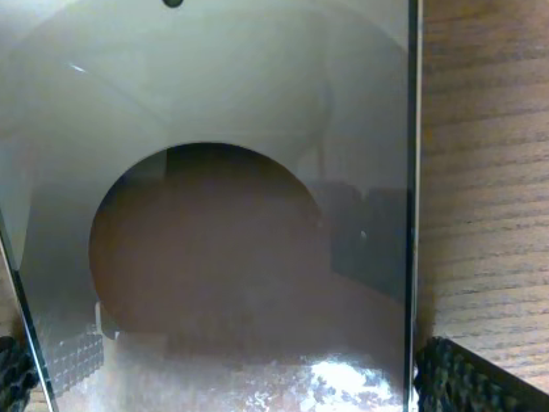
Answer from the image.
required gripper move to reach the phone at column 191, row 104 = left by 0.005 m, up by 0.057 m and forward by 0.001 m
